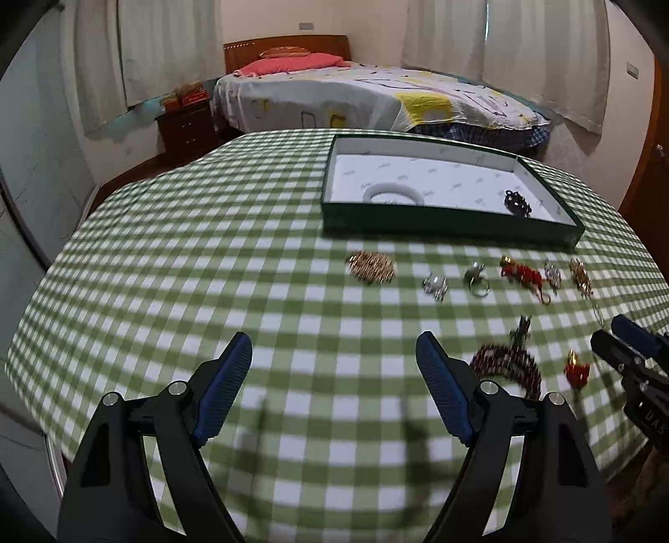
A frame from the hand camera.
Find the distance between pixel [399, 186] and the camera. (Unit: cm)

29.0 cm

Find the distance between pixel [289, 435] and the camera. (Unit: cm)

12.6 cm

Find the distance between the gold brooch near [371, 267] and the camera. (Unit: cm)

21.3 cm

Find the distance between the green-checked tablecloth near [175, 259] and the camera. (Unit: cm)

23.0 cm

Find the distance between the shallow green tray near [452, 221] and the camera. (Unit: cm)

22.4 cm

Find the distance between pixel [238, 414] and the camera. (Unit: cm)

13.3 cm

